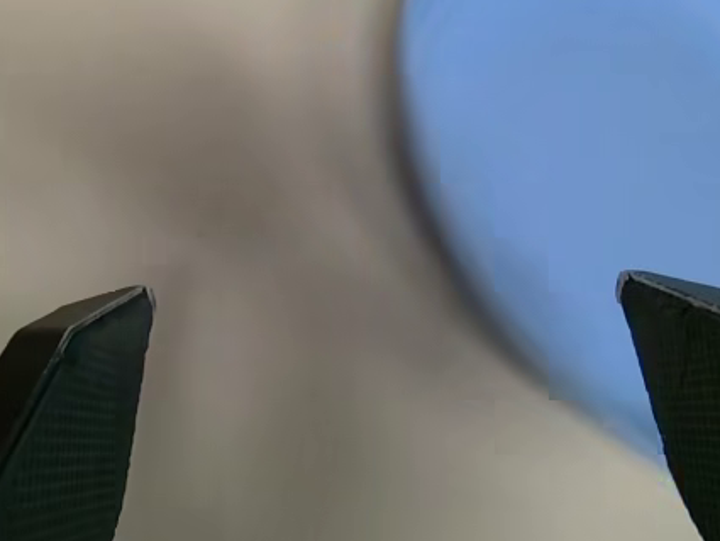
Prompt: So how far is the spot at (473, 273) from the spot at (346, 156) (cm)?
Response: ~4.3 centimeters

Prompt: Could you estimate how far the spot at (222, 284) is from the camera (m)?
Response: ~0.143 meters

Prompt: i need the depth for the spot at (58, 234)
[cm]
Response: ~13.1 centimeters

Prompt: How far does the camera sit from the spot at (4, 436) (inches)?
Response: ~2.4 inches

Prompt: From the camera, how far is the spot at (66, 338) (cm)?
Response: ~7.1 centimeters

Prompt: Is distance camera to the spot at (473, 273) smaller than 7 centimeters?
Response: nope

